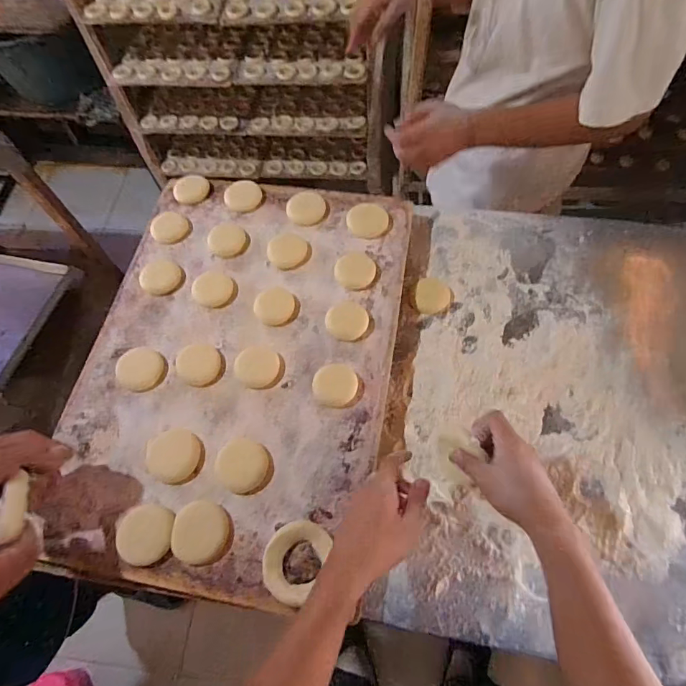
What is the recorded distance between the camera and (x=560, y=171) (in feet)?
2.82

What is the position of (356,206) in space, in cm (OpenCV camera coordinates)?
(2.2, -22.3, 73.5)

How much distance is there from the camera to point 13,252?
1.72 m

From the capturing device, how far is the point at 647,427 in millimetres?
595

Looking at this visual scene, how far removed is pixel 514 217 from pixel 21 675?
3.781 feet

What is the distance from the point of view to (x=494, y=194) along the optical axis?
2.905 ft

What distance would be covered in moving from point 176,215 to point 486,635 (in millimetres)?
736

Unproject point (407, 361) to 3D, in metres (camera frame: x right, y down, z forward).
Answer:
(0.094, 0.028, 0.655)

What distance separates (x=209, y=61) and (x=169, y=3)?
0.604ft

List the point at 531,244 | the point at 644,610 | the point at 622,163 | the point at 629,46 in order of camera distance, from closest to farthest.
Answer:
1. the point at 644,610
2. the point at 629,46
3. the point at 531,244
4. the point at 622,163

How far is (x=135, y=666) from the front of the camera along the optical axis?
1315 mm

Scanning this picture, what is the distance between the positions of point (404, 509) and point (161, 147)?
1954 millimetres

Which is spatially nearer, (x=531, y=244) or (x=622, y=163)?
(x=531, y=244)

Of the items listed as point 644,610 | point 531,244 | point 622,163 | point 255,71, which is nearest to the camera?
point 644,610

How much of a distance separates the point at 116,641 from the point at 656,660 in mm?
1434

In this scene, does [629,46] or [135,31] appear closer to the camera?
[629,46]

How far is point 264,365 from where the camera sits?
0.61m

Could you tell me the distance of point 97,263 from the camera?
1.70 meters

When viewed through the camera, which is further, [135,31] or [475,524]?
[135,31]

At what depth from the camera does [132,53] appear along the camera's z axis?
1.58 meters

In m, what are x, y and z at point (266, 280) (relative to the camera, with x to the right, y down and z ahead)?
(-0.117, -0.096, 0.680)

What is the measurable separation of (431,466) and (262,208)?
0.49m

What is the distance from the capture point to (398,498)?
1.465ft
